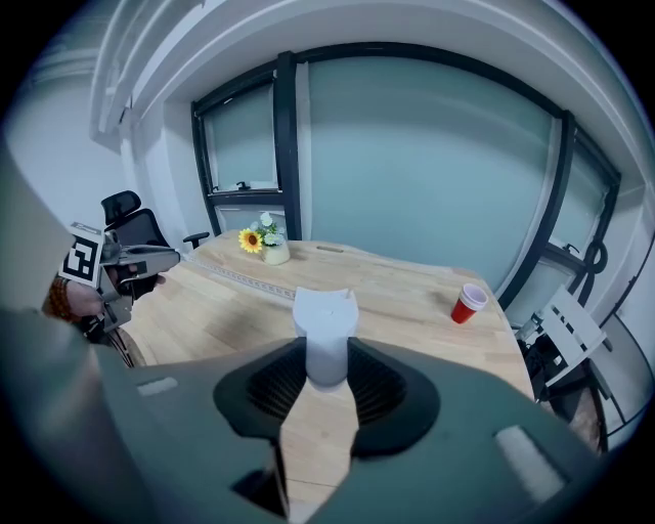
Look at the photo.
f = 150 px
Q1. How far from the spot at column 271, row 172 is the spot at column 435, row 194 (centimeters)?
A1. My estimate is 102.1 cm.

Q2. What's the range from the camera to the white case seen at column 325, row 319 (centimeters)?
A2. I'd say 11.9 cm.

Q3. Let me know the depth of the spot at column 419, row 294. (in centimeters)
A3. It's 44.0 cm away.

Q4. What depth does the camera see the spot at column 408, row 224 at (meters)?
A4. It's roughly 0.838 m from the lens.

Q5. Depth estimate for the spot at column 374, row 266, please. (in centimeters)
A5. 56.2 cm or so.

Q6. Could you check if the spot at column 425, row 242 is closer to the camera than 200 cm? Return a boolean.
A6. True

